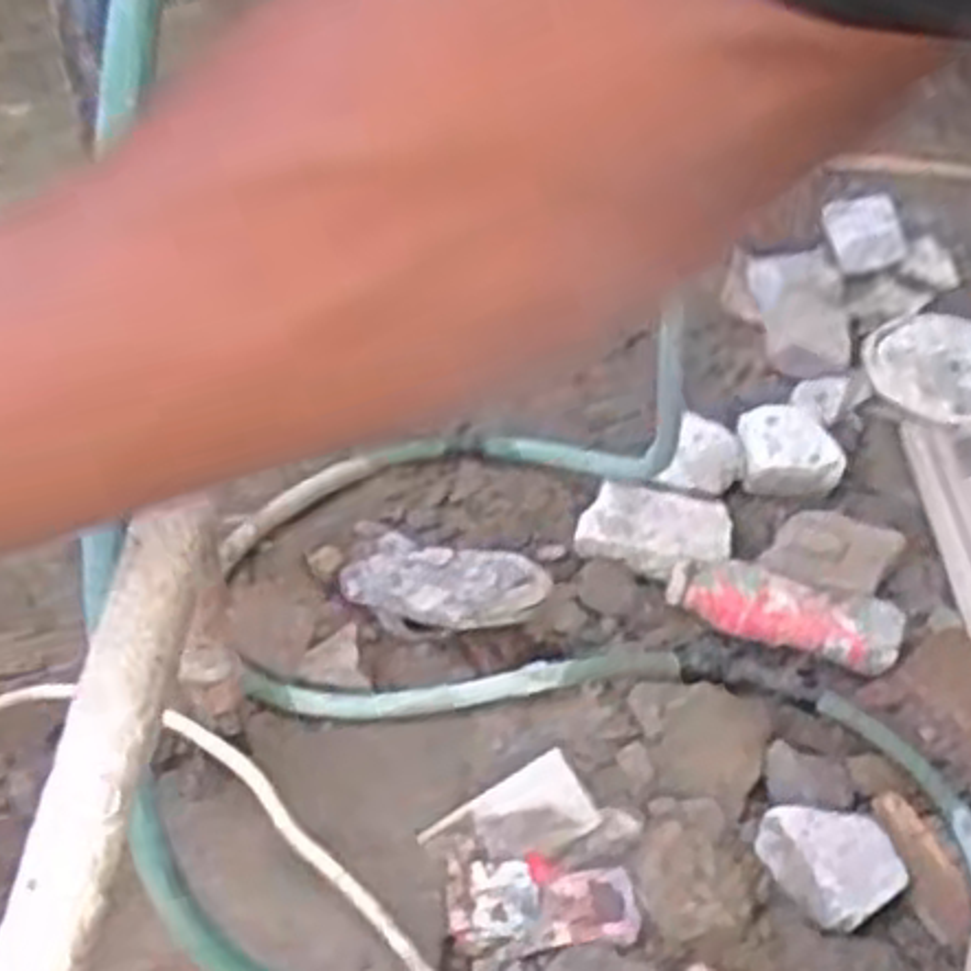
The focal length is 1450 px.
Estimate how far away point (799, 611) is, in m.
1.16
